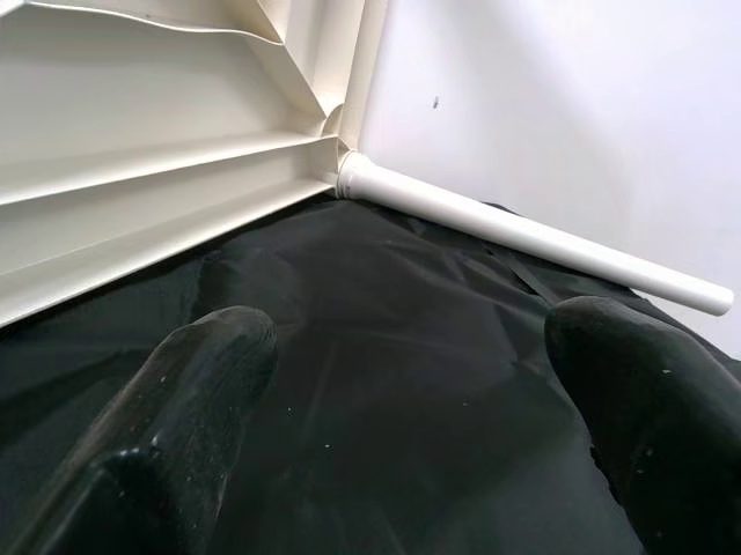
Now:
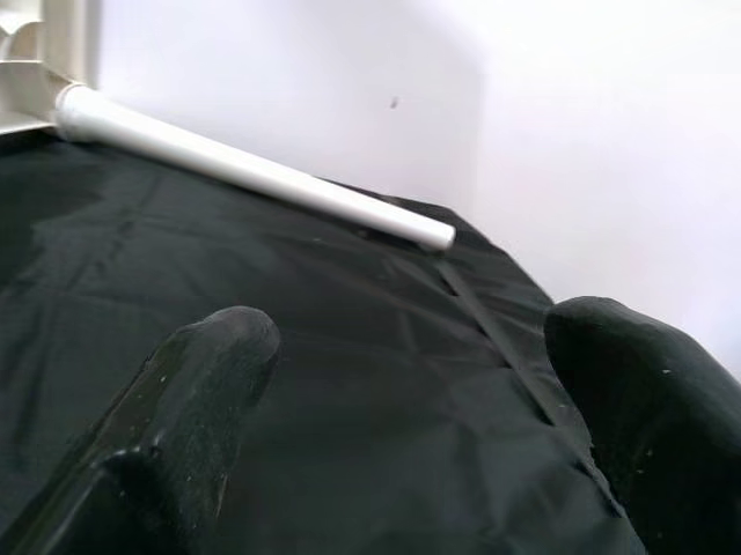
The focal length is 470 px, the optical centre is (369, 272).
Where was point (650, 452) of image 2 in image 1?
on the gripper
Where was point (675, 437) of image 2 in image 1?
on the gripper
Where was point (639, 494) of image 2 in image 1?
on the gripper
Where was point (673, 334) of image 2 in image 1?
on the gripper
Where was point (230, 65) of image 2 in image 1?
hidden
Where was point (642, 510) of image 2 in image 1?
on the gripper
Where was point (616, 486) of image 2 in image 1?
on the gripper
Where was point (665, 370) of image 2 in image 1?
on the gripper
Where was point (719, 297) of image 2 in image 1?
out of view
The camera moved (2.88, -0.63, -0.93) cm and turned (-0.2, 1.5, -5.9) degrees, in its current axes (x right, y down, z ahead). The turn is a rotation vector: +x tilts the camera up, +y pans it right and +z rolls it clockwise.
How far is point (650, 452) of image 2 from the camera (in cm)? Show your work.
Same point in image 1: it moves with the camera, so can't triangulate
Depth by eye ≈ 6.8 cm
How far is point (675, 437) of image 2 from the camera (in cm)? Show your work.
Same point in image 1: it moves with the camera, so can't triangulate
Depth by eye ≈ 6.3 cm
